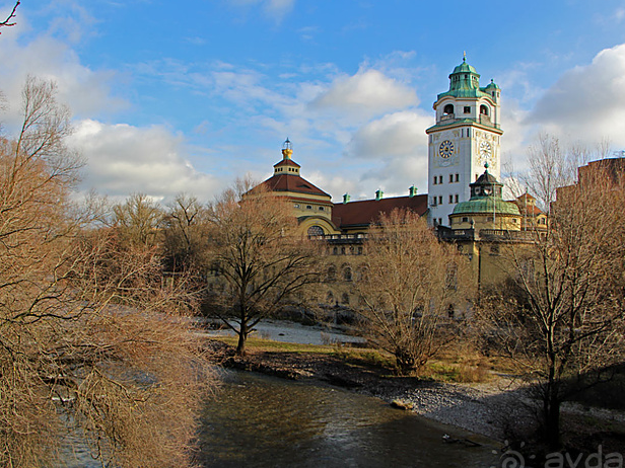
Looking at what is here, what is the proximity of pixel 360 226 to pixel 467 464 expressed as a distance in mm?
45348

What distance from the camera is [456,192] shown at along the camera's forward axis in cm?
5832

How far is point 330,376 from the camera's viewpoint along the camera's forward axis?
2426cm

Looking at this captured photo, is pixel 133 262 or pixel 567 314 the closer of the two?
pixel 133 262

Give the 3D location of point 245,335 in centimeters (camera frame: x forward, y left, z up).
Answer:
(2825, 369, -556)

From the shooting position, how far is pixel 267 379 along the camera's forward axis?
23.6 meters

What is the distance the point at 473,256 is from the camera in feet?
126

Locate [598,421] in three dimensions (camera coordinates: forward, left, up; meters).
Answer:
(17.02, -9.13, -6.03)

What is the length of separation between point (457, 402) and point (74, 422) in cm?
1523

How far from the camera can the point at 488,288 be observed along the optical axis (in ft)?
110

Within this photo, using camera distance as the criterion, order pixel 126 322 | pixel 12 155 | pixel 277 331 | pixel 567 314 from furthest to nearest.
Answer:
pixel 277 331 > pixel 12 155 > pixel 567 314 > pixel 126 322

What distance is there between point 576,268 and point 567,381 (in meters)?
3.85

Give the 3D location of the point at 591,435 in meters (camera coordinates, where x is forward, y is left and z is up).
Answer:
(15.16, -7.94, -5.75)

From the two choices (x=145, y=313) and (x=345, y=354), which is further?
(x=345, y=354)

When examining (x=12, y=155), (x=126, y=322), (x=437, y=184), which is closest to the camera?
(x=126, y=322)

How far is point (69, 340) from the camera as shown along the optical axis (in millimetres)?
8133

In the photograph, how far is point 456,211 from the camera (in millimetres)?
47674

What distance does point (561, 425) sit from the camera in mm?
15752

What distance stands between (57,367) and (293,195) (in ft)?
164

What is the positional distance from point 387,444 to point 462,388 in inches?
309

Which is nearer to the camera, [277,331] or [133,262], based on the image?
[133,262]

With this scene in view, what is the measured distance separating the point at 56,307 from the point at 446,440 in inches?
481

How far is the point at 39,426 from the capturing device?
803cm
